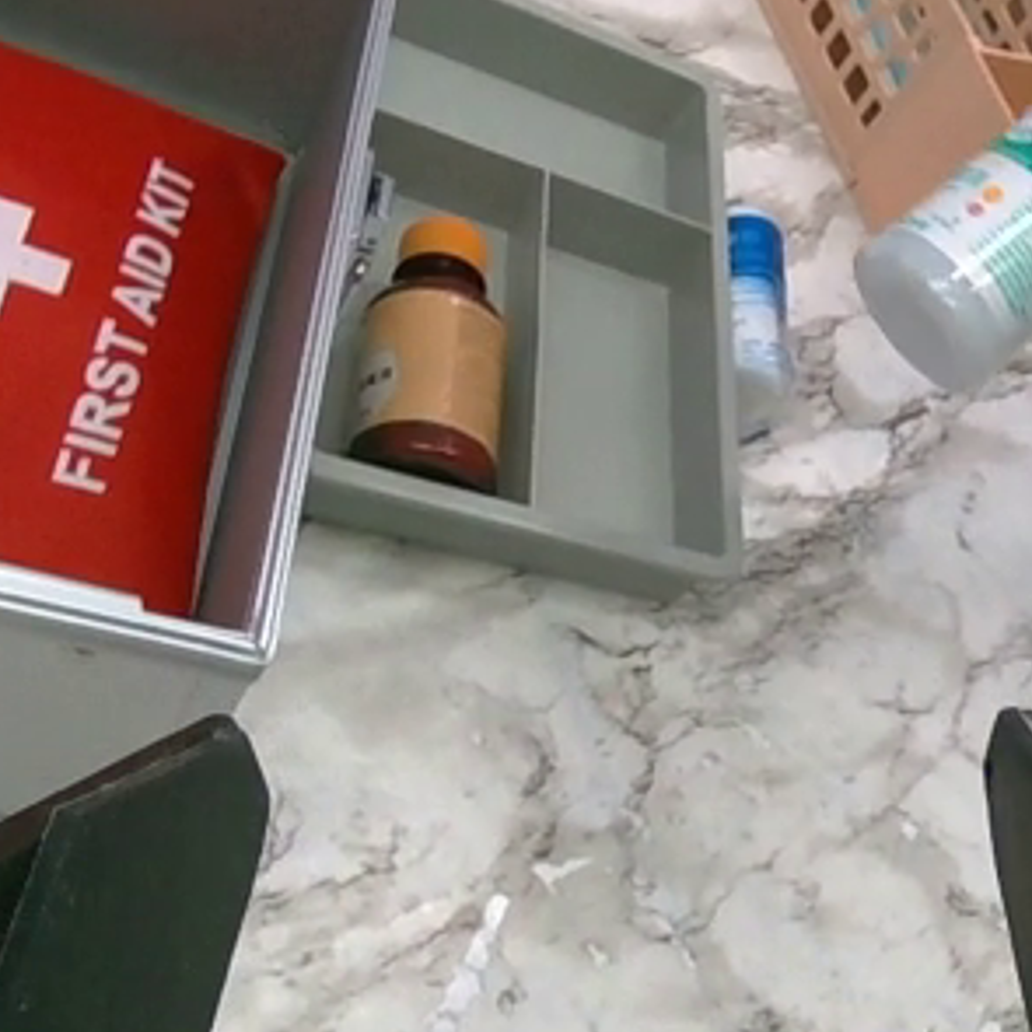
Q: Where along the depth axis is the tray located at (522, 124), counting from the camera?
(A) 0.217m
(B) 0.339m
(C) 0.826m
(D) 0.529m
A: D
Q: gripper aperture needed for the brown medicine bottle located at (432, 379)?
(A) 0.009m
(B) 0.025m
(C) 0.041m
(D) 0.015m
A: C
Q: Can you tell how far the white bottle located at (1030, 229) is from the camera?
(A) 0.150m
(B) 0.071m
(C) 0.317m
(D) 0.673m
A: C
